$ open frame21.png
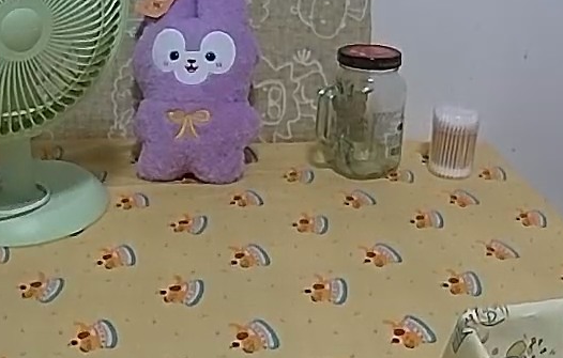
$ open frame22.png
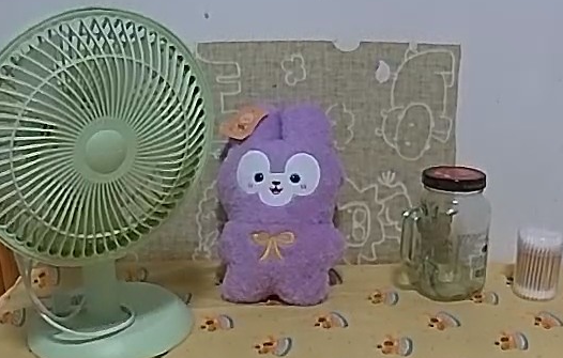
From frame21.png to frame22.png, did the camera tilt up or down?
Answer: up
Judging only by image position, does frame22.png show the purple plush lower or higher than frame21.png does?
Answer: lower
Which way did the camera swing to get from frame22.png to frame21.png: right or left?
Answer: right
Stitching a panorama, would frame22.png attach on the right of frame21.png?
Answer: no
